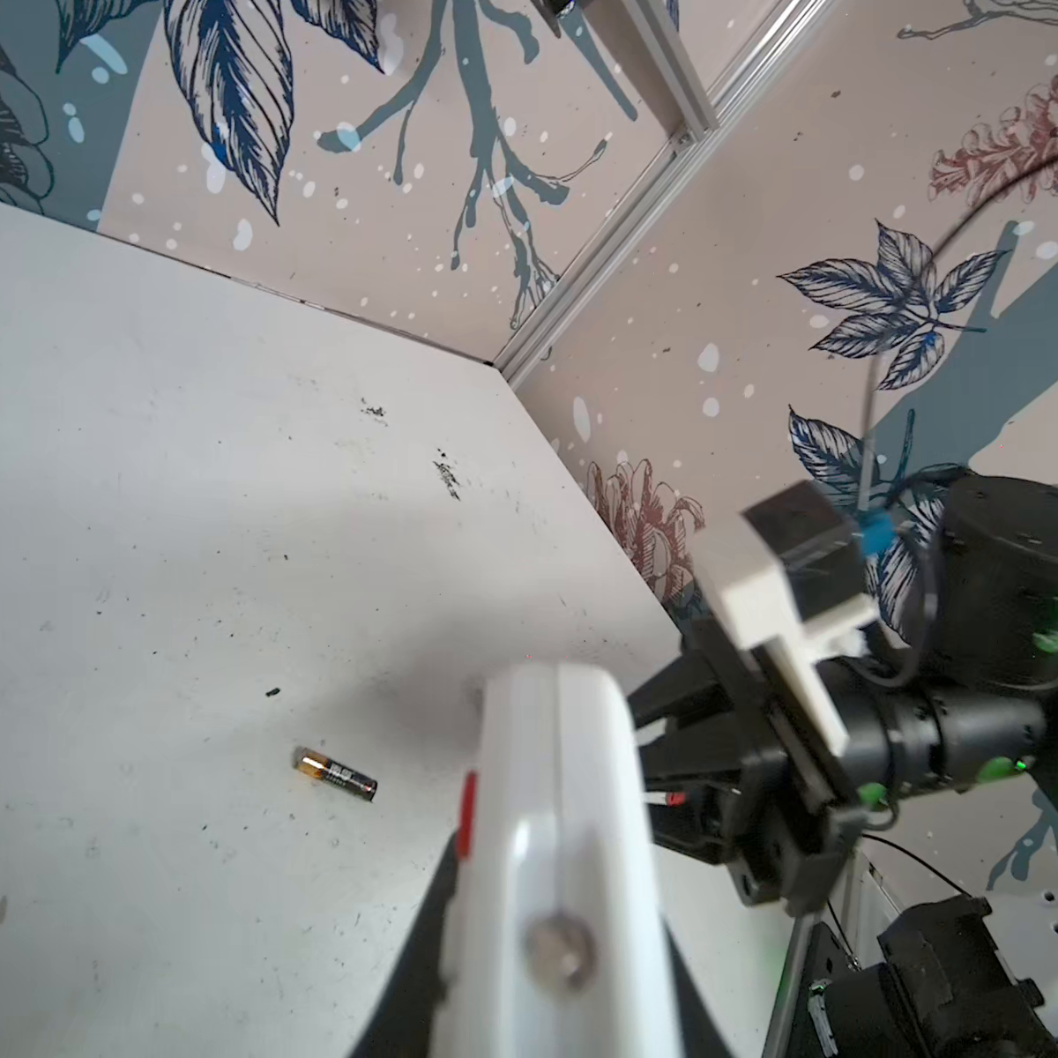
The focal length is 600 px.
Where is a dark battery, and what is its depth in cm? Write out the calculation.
Pixel: (317, 765)
Edges: (293, 755), (375, 790)
Size in pixels = √((375 - 293)² + (790 - 755)²) = 89 px
True size ≈ 4.6 cm
Depth = focal length · true size / size in pixels = 600 · 4.6 / 89 = 31.0 cm
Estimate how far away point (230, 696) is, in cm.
30.2
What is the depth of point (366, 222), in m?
0.635
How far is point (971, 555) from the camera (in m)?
0.213
